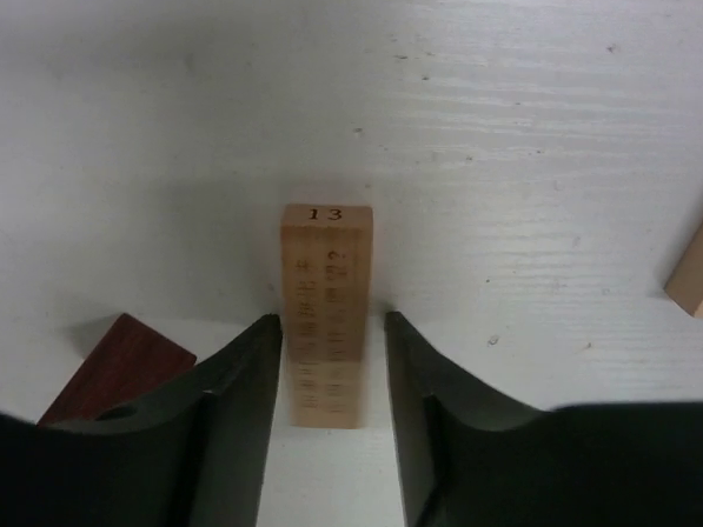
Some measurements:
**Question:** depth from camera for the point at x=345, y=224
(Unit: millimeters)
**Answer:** 124mm from the camera.

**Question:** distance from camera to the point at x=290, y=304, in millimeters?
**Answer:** Approximately 134mm.

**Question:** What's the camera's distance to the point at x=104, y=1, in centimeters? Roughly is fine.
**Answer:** Looks like 11cm.

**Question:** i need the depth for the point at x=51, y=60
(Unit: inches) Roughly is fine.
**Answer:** 4in or so.

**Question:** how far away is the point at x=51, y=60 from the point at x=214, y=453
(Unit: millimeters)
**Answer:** Best guess: 104mm.

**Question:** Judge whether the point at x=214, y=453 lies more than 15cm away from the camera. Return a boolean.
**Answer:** false

